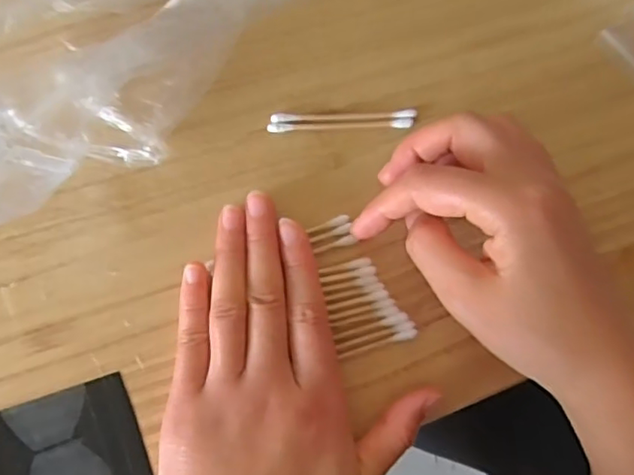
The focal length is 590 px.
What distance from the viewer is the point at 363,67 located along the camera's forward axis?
29.6cm

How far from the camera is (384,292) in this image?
0.917 feet

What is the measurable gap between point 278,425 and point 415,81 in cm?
17.9

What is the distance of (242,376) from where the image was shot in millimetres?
253

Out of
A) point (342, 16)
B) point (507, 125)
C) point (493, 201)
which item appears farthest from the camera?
point (342, 16)

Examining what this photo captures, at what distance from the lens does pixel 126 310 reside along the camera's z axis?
0.275 m

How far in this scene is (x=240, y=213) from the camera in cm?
27.4

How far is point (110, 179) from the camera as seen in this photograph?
0.285m

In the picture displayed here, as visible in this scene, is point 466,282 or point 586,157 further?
point 586,157

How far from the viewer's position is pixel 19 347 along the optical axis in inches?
10.66

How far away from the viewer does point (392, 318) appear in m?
0.278

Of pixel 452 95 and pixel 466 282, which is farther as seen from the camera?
pixel 452 95

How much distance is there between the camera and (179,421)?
0.252 metres

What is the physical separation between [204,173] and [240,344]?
86 millimetres

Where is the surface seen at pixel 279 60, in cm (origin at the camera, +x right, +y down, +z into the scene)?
(-1.9, -8.8, 29.2)

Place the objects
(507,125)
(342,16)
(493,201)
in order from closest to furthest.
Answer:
(493,201) < (507,125) < (342,16)

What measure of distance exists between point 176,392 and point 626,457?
0.183 metres

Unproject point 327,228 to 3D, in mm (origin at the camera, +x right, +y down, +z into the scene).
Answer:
(5, -5, 285)

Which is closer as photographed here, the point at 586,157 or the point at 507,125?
the point at 507,125

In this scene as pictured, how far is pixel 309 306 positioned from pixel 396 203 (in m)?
0.060

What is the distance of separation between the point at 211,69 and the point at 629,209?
0.729 ft

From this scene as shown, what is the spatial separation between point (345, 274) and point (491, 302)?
0.076m

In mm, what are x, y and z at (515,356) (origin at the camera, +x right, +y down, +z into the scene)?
(78, 47, 231)
